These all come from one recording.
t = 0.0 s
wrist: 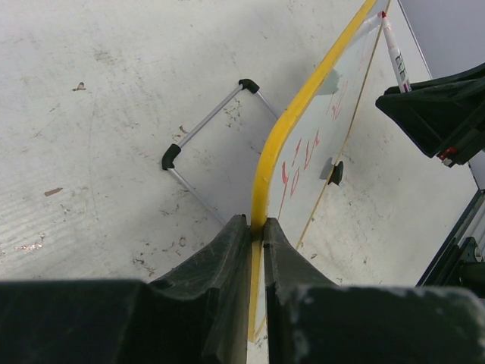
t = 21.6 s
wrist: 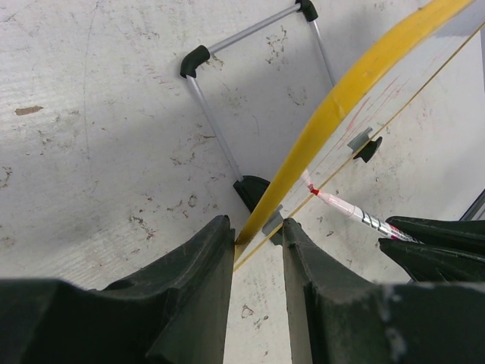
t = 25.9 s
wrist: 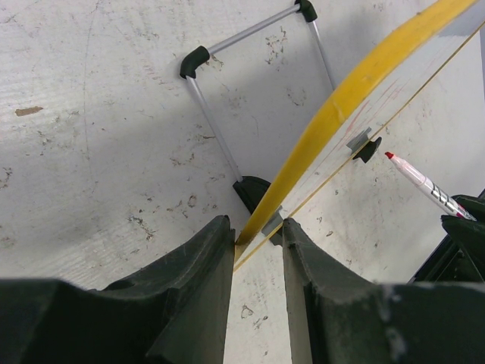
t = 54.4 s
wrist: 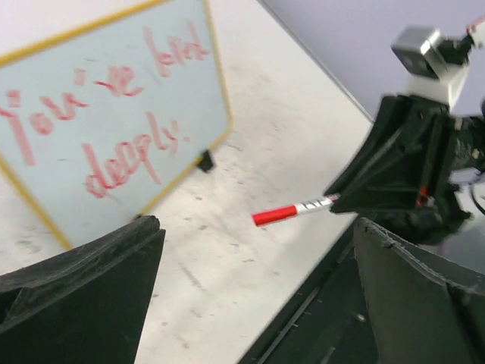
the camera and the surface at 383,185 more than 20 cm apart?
Yes
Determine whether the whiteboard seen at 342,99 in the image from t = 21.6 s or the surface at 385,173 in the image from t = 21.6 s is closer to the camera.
whiteboard seen at 342,99 in the image from t = 21.6 s
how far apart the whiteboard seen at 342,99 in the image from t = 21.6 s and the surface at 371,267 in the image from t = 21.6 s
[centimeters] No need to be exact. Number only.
36
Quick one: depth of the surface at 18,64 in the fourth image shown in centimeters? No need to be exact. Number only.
27
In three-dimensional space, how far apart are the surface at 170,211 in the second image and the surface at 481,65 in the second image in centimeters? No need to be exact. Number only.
66
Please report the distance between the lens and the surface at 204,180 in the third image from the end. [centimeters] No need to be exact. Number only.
25
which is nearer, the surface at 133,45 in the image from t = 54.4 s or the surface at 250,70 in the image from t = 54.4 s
surface at 133,45 in the image from t = 54.4 s
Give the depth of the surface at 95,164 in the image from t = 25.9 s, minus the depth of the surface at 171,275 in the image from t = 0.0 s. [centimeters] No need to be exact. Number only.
12
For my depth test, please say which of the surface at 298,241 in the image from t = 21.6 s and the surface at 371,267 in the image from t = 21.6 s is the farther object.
surface at 371,267 in the image from t = 21.6 s
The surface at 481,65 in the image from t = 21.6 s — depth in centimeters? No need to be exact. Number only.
58
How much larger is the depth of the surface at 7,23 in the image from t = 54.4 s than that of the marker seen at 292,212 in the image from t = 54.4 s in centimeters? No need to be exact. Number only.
20
